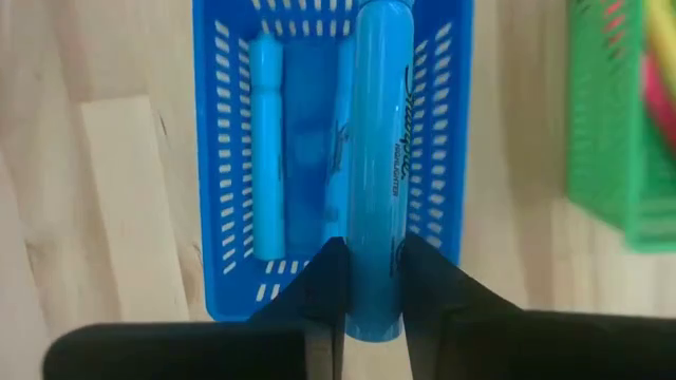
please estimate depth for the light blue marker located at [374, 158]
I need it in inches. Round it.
Approx. 4 inches.
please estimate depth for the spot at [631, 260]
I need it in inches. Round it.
Approx. 8 inches.
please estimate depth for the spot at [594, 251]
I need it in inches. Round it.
Approx. 8 inches.
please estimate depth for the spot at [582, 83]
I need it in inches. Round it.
Approx. 7 inches.
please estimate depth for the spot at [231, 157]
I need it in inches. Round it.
Approx. 7 inches.
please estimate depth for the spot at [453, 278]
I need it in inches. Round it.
Approx. 3 inches.
